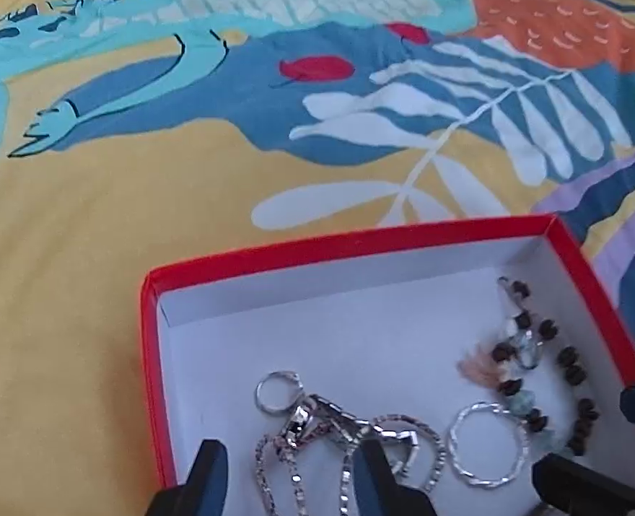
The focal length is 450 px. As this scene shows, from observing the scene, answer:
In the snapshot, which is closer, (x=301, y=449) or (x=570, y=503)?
(x=570, y=503)

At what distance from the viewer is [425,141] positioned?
0.288m

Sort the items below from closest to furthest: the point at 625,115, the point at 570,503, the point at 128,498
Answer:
the point at 570,503 < the point at 128,498 < the point at 625,115

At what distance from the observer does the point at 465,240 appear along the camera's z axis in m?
0.206

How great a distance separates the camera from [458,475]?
0.159 metres

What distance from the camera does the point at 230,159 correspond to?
0.262 meters

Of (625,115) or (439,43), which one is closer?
(625,115)

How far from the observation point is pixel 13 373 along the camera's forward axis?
0.171 meters

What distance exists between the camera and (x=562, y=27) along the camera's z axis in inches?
16.55

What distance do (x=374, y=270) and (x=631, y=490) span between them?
0.465 feet

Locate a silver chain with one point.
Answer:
[297, 491]

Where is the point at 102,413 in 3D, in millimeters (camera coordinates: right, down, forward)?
(-91, 63, 163)

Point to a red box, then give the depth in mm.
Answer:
(342, 256), 191 mm

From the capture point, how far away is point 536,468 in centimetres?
12.6

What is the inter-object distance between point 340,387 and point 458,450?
5.8cm

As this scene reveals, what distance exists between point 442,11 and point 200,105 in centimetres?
37.1

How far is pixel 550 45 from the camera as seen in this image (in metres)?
0.416

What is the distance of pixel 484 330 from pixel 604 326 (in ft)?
0.206

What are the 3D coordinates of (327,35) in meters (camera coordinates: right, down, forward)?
(0.012, -0.222, 0.400)
